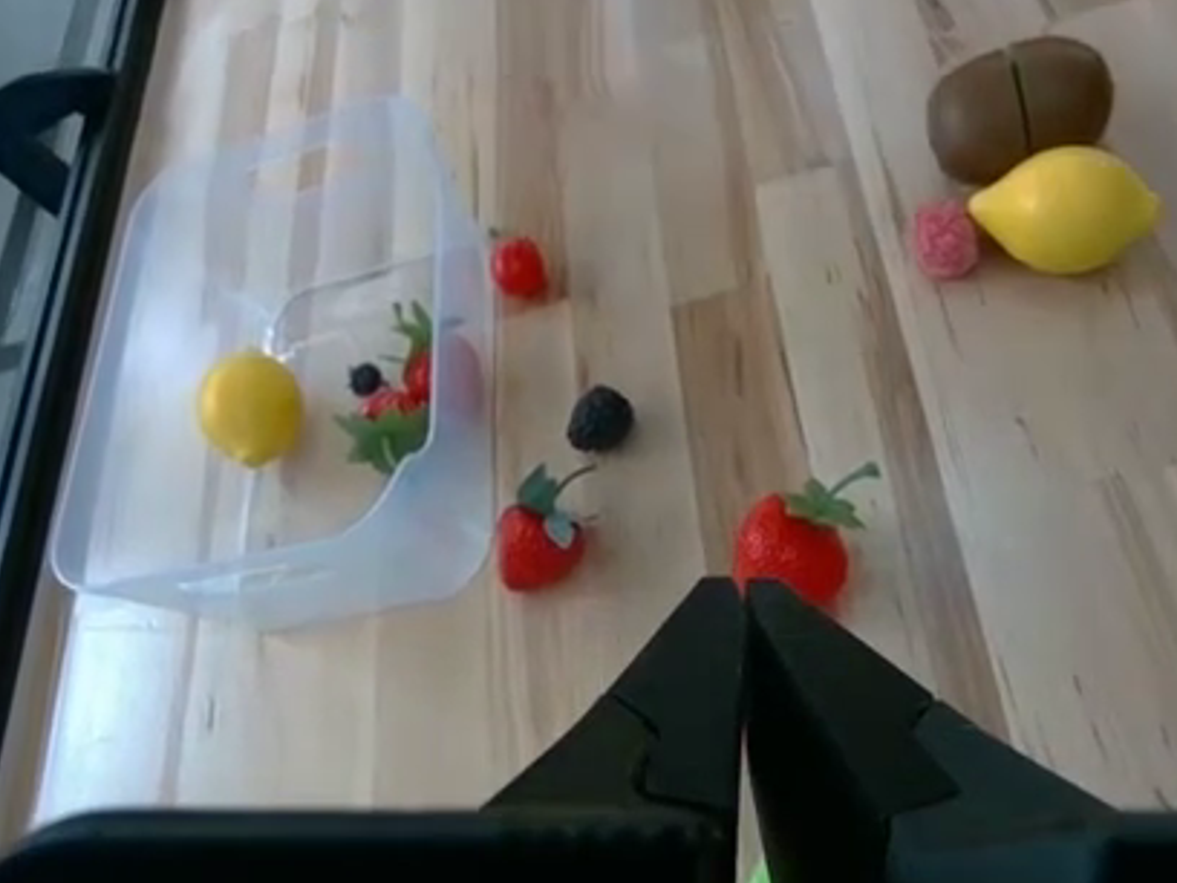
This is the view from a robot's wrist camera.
Report the depth value at the black blackberry near (x=601, y=416). Use metres. 0.350m
With the gripper opened to 0.05m, will the kiwi near (x=1019, y=105) fit between the fingers? Answer yes or no. Yes
Taking depth into account, what's the distance between the black blackberry near (x=601, y=416) and the strawberry near (x=538, y=529)? Use metres. 0.048m
How much distance lies between the kiwi near (x=1019, y=105) and the small pink berry near (x=941, y=223), point to point? Use metres. 0.047m
Quick one: depth of the kiwi near (x=1019, y=105)? Use metres. 0.328m
